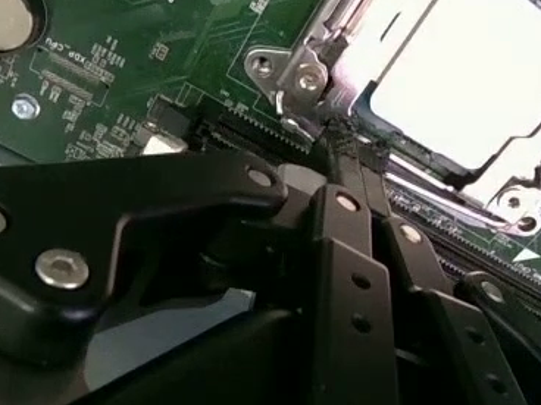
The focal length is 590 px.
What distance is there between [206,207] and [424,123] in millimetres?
79

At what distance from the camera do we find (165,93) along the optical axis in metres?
0.165

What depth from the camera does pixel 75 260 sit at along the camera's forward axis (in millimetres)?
75

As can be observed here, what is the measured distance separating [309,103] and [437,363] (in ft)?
0.288

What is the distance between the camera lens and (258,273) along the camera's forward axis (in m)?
0.110

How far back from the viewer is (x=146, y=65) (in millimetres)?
161

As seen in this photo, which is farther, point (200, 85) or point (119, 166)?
point (200, 85)

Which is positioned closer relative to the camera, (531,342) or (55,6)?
(531,342)

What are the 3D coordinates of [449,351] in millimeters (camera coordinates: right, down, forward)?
(27, 22, 86)

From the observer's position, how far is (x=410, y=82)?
14.9 cm

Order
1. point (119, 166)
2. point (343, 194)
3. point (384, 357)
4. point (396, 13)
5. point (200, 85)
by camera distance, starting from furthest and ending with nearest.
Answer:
point (200, 85)
point (396, 13)
point (343, 194)
point (119, 166)
point (384, 357)

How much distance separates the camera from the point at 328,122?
16.0cm

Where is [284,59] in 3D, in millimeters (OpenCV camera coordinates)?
(4, -38, 156)

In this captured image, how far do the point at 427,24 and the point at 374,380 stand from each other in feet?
0.327

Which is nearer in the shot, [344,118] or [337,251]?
[337,251]

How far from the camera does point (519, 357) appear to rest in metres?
0.102

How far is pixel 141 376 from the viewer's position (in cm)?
7.0

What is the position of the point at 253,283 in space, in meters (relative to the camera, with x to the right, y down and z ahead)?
(-0.003, 0.015, 0.111)

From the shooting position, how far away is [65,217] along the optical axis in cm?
8.1

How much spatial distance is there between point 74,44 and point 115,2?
1.7 cm

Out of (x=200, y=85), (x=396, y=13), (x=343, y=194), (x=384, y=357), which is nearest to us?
(x=384, y=357)

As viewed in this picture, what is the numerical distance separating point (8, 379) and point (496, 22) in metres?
0.129

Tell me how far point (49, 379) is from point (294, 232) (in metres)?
0.053
